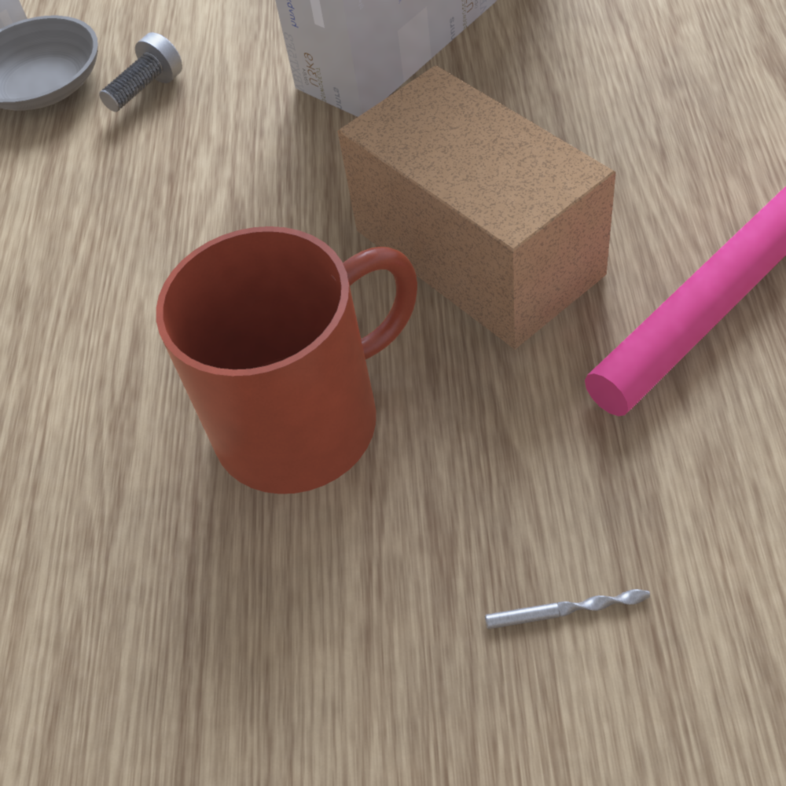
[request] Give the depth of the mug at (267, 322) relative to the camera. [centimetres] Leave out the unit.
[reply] 48.6
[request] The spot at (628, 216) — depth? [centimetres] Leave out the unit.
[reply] 54.5
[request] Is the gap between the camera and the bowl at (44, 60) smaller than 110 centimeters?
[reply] Yep.
